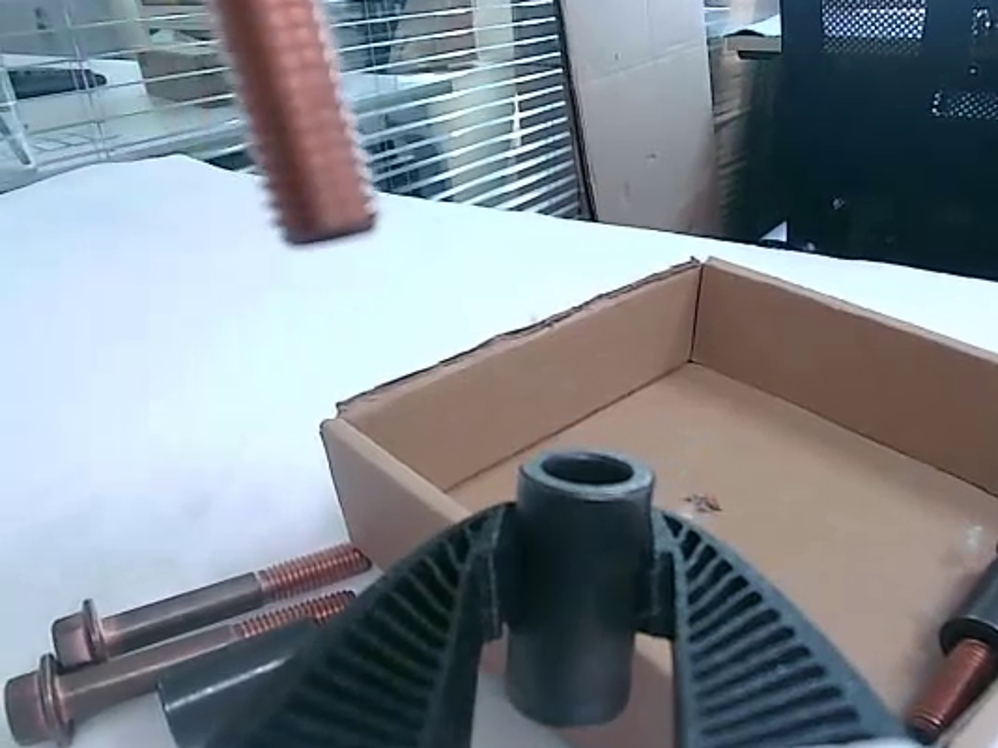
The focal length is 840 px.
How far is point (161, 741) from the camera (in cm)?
18.3
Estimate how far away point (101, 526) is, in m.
0.248
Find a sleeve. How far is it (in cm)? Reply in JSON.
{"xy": [582, 612], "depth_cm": 11.6}
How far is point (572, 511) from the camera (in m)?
0.112
